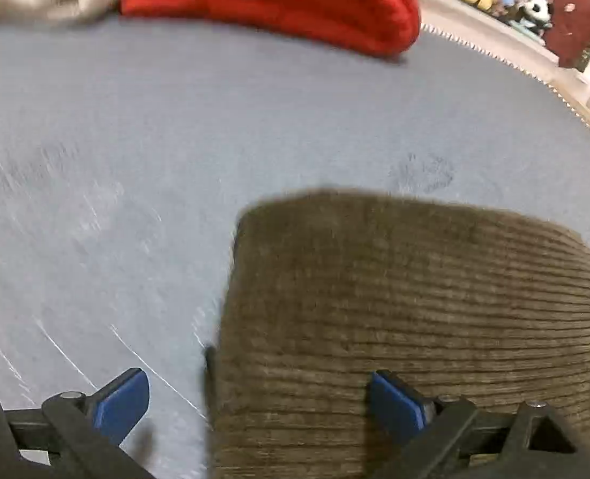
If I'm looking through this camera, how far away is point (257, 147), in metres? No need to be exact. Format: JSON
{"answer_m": 0.38}
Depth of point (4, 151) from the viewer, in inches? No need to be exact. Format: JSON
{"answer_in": 11}
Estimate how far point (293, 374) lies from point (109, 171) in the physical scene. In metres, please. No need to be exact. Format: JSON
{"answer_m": 0.26}
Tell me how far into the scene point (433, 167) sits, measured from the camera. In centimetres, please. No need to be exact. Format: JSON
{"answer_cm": 45}
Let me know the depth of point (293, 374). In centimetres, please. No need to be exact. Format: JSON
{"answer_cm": 12}
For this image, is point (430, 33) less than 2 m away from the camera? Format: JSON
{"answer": true}
